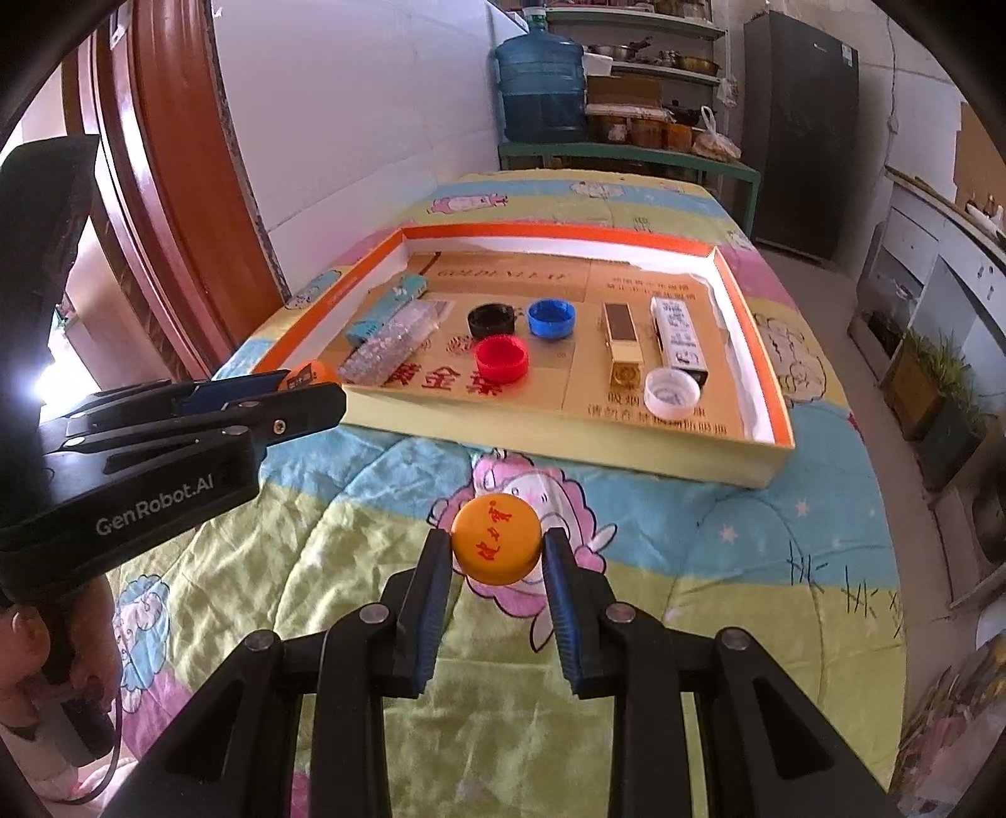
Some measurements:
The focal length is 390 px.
If a tool must reach the yellow-orange cap at pixel (497, 532) from the side facing the white cap at pixel (672, 393), is that left or right, from the camera's view?

right

After a 90-degree counterclockwise rotation of the image, is the white cap at pixel (672, 393) positioned above or below the yellow-orange cap at pixel (497, 532)?

above

